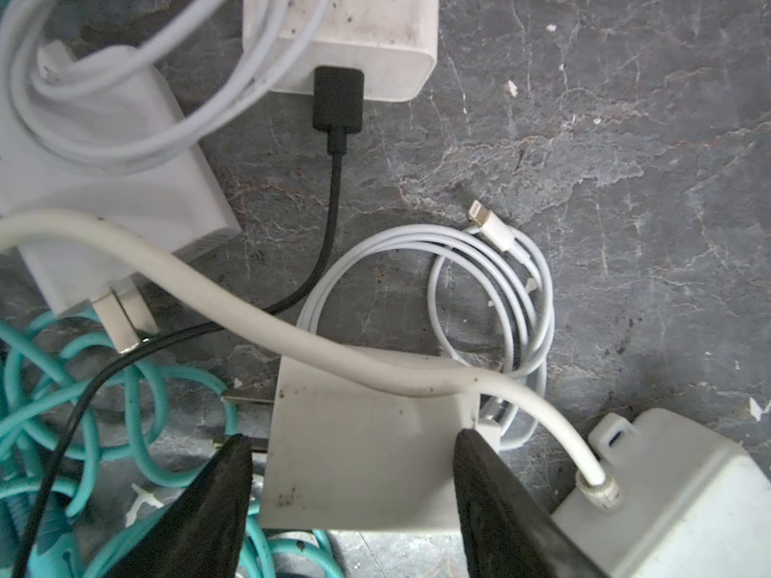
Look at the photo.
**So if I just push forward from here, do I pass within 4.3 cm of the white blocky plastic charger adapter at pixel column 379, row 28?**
No

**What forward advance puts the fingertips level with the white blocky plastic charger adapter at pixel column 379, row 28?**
4.8 cm or so.

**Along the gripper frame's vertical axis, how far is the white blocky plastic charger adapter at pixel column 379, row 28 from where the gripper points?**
Go 9.9 cm up.

